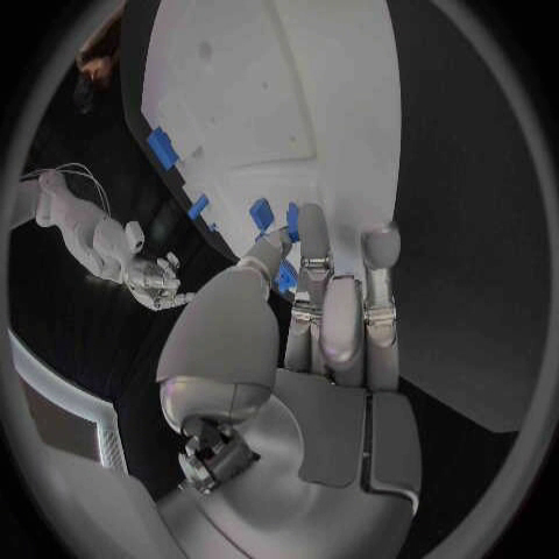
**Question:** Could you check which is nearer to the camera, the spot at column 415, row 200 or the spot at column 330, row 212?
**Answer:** The spot at column 415, row 200

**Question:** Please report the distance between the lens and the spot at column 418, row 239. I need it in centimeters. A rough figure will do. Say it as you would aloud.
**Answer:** Eight centimetres

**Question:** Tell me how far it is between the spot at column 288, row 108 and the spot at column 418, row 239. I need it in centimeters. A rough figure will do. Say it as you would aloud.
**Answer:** Ten centimetres

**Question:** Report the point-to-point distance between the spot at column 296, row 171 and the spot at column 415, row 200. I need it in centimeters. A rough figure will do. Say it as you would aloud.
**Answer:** Eight centimetres

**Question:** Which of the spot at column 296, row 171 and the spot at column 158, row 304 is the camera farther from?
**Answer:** The spot at column 158, row 304

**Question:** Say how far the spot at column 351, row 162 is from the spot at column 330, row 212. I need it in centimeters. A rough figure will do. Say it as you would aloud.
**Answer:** Four centimetres

